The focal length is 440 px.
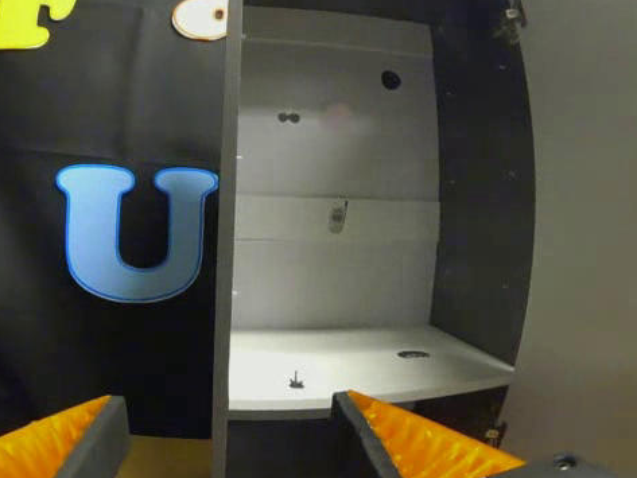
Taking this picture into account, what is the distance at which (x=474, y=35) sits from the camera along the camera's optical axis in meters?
0.554

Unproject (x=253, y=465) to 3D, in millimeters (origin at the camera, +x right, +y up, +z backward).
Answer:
(-72, -371, -537)

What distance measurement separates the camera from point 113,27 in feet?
2.337

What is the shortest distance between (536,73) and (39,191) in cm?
83.8

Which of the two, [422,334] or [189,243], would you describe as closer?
[422,334]

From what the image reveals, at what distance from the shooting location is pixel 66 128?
692mm

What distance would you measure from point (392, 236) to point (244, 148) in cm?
28.6

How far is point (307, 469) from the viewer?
54.1 cm

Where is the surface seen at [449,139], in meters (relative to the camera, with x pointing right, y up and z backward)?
(0.222, 0.179, -0.676)

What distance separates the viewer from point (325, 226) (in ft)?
2.194

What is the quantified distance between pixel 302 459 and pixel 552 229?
0.483 meters

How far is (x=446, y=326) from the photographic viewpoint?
0.673m

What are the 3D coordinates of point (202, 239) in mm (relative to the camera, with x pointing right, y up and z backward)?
(-216, -2, -789)

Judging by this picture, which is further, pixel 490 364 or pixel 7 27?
pixel 7 27

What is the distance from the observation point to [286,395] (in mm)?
418

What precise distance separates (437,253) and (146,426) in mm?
697

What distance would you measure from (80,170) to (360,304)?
57.8cm

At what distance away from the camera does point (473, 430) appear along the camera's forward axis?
528mm

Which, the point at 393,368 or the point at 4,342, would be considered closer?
the point at 393,368

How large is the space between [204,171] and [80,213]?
0.256 meters

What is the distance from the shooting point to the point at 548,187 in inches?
17.12
